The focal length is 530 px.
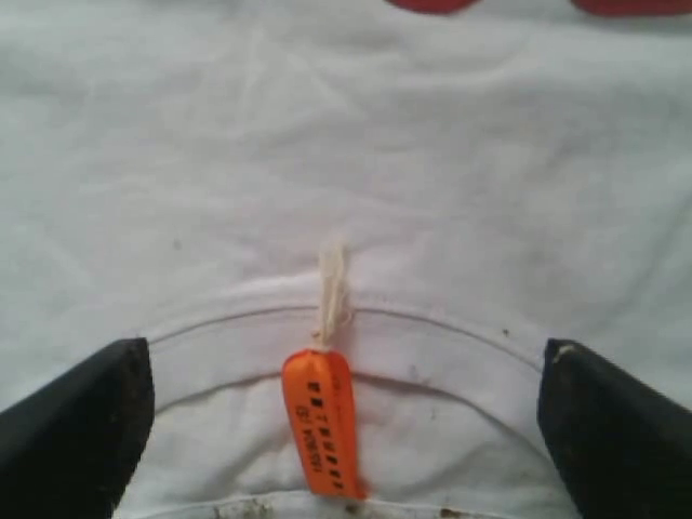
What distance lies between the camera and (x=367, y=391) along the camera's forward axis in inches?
5.79

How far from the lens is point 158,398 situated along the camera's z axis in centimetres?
15.2

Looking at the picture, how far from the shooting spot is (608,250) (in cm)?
14.1

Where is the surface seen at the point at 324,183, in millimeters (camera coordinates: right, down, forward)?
(-5, -14, 142)

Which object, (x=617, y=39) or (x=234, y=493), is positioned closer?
(x=617, y=39)

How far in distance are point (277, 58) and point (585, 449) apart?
0.112 metres

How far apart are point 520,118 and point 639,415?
0.257 ft

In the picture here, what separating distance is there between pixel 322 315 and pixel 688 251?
0.097m

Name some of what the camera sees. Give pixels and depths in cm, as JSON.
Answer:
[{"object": "ribbed collar", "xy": [433, 362], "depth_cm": 14.6}, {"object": "small orange neck tag", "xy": [321, 423], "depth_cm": 13.1}]

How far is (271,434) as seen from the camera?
15.1cm

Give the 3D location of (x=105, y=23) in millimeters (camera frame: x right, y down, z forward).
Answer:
(-61, -54, 137)

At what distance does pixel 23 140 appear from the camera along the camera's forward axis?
143 millimetres

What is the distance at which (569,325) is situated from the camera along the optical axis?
144mm

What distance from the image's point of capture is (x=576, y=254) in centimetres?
14.2

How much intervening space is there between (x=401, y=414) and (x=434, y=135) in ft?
0.250

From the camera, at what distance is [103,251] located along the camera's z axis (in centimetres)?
14.8
